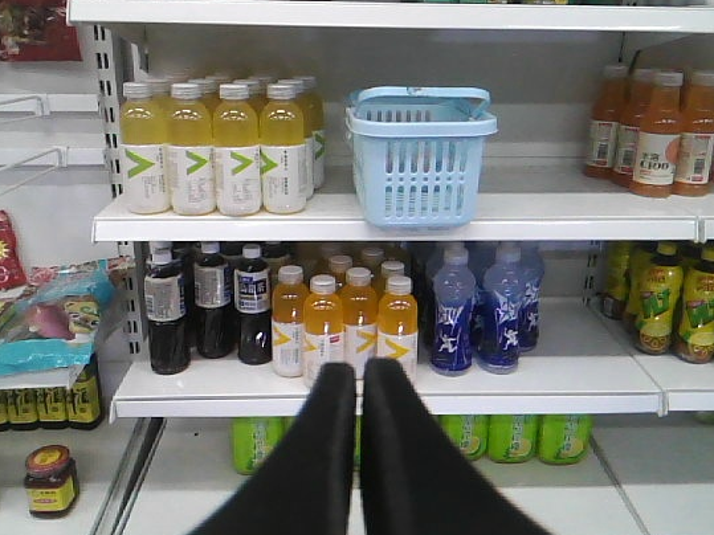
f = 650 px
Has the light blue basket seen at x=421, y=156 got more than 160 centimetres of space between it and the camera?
No
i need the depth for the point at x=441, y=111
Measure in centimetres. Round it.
96 centimetres
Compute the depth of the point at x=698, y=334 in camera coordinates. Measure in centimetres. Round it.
114 centimetres
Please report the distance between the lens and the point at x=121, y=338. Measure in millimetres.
1381 millimetres
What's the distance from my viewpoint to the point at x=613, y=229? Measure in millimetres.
967 millimetres
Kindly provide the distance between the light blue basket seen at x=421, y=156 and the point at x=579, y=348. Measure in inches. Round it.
22 inches
